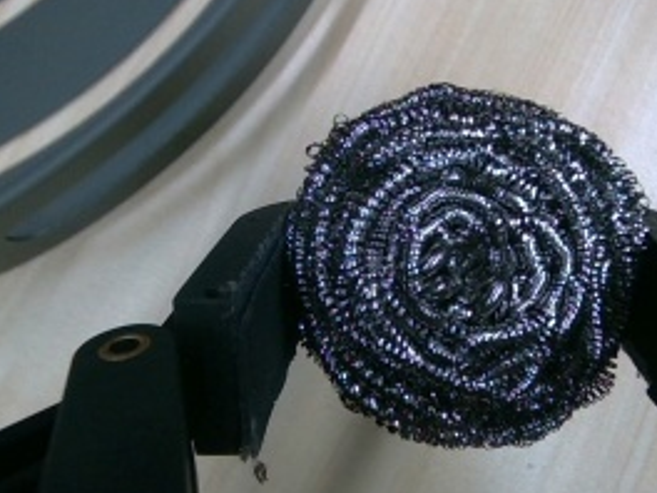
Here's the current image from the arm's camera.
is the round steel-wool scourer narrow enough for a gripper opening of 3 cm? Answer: no
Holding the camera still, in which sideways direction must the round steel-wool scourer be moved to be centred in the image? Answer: left
